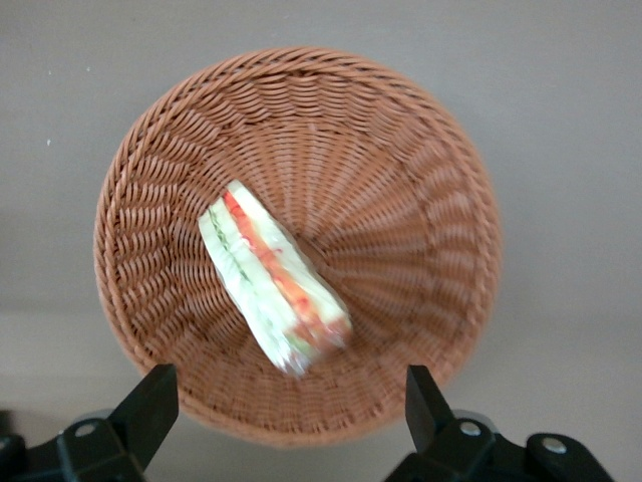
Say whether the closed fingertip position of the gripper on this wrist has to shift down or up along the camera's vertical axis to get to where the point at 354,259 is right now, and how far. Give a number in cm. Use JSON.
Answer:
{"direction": "up", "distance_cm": 4.1}

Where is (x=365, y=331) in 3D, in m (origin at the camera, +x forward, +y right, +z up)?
(0.334, 0.036, -0.073)

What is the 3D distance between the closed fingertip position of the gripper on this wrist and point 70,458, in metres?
0.09

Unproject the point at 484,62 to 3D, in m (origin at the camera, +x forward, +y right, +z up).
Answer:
(0.306, 0.127, 0.145)

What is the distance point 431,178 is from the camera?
0.976 feet

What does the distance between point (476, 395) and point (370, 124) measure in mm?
260

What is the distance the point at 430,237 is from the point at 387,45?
0.16 metres

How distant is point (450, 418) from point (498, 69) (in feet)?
0.95

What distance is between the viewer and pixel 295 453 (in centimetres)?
37.1

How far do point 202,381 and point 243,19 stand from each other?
28.9 centimetres

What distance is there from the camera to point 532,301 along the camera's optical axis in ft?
1.12

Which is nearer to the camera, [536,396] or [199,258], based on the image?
[199,258]

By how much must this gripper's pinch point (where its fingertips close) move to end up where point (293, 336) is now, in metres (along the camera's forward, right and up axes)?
(0.053, -0.005, 0.002)

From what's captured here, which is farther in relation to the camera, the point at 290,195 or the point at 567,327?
the point at 567,327

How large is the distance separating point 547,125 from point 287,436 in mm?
322

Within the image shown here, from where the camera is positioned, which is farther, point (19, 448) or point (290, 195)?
point (290, 195)

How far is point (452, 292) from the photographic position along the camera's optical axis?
30.1 centimetres

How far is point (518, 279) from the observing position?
13.26 inches

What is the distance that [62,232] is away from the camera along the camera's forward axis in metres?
0.34

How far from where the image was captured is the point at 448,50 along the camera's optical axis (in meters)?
0.30

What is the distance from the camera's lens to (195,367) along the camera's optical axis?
12.48 inches

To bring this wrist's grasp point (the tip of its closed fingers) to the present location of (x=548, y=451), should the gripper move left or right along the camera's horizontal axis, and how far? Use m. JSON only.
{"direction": "right", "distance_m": 0.066}

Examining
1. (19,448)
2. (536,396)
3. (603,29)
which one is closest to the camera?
(19,448)

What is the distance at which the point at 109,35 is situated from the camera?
306 mm

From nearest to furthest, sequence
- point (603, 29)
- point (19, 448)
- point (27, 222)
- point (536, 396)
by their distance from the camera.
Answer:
point (19, 448) < point (603, 29) < point (27, 222) < point (536, 396)

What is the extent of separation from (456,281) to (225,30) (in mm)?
267

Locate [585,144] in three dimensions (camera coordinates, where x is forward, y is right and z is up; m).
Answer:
(0.316, 0.214, 0.083)
